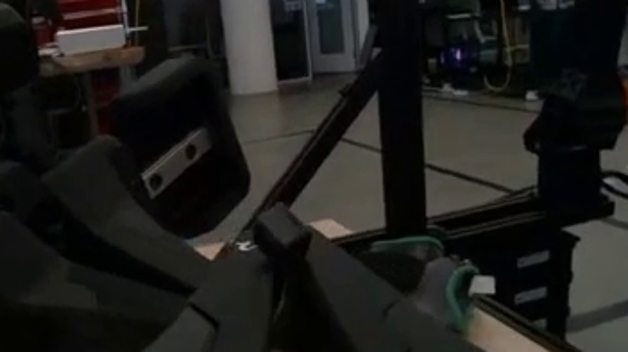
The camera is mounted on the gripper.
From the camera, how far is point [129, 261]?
Approximately 136 mm.

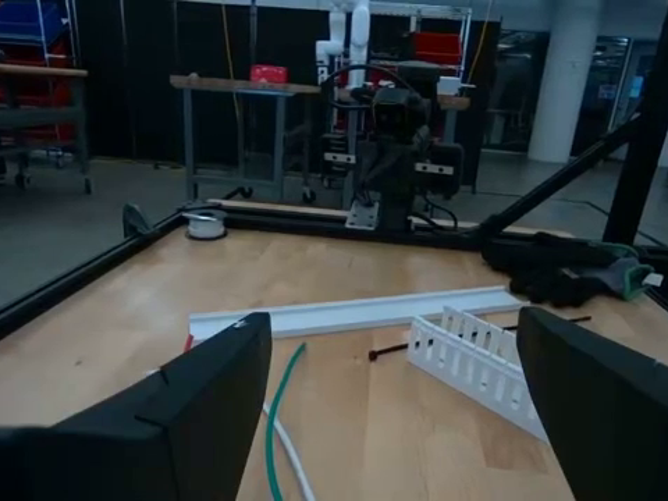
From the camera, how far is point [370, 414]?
Approximately 351 mm.

